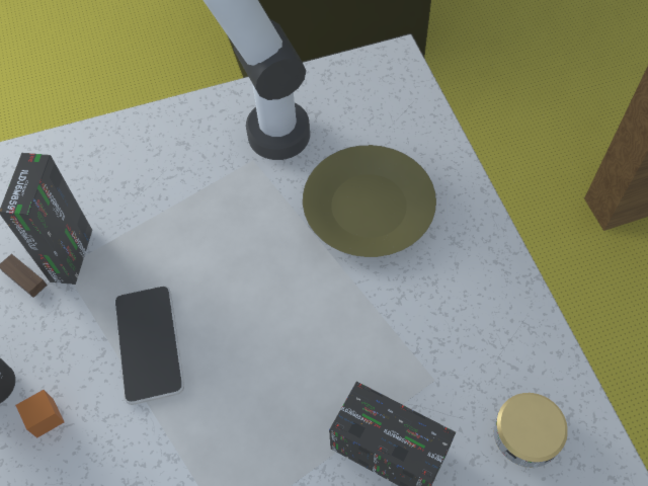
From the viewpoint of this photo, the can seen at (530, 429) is 91.4 cm away.
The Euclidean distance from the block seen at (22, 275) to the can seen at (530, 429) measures 69.5 cm.
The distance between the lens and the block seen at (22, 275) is 106.0 cm.
